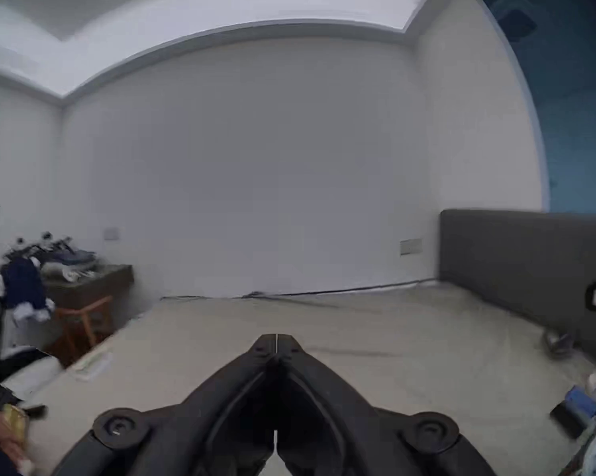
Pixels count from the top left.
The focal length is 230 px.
Prompt: Would you say the point at column 96, row 272 sits under 8ft away from the camera? Answer yes or no.
Response: Yes.

Prompt: What depth does the camera see the point at column 95, row 192 at in feet?
Response: 4.2ft.

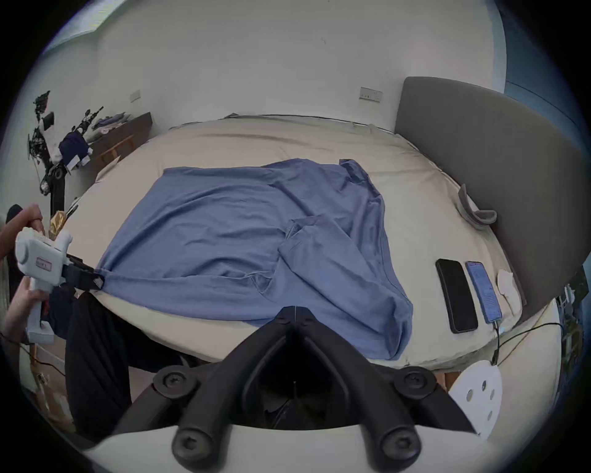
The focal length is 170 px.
Prompt: Would you say the point at column 287, row 112 sits under 2ft away from the camera? Answer yes or no.
Response: No.

Prompt: What depth does the camera see the point at column 194, row 174 at in feet?
Response: 1.5ft.

